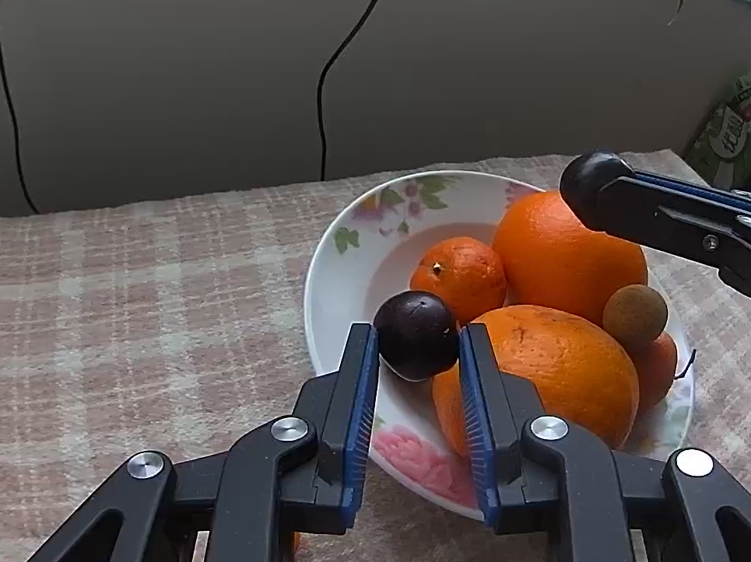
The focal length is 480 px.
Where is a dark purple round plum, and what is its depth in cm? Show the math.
Location: (417, 336)
Opposite edges: (407, 290), (426, 380)
Size in pixels = √((426 - 407)² + (380 - 290)²) = 92 px
Actual size ≈ 2.4 cm
Distance = focal length × actual size / size in pixels = 480 × 2.4 / 92 = 12.5 cm
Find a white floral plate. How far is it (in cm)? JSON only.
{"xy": [343, 267], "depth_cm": 19.2}
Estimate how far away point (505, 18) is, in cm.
40.3
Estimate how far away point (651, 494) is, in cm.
6.2
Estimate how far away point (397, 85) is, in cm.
40.2
